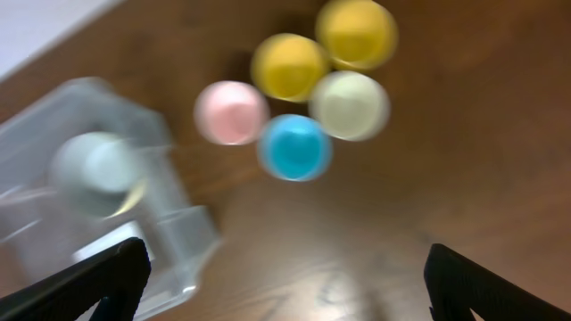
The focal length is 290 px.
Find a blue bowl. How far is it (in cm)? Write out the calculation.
Position in the image: (294, 145)
Opposite edges: (294, 115), (294, 180)
Apparent size = 180 - 115 = 65 px
Actual size ≈ 7.7 cm
Depth = focal length · actual size / apparent size = 290 · 7.7 / 65 = 34.4 cm
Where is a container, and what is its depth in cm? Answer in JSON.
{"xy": [52, 236], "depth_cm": 48.5}
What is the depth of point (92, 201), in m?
0.423
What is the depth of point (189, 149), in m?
0.445
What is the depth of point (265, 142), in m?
0.347
